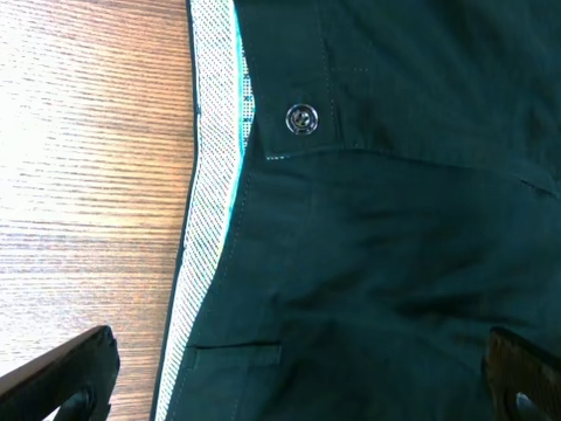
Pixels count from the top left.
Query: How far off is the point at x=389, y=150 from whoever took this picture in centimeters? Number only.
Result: 20.6
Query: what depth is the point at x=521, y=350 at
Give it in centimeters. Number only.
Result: 7.6
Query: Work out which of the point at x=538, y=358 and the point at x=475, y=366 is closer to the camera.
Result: point at x=538, y=358
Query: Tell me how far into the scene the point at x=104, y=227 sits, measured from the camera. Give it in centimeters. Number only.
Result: 18.3
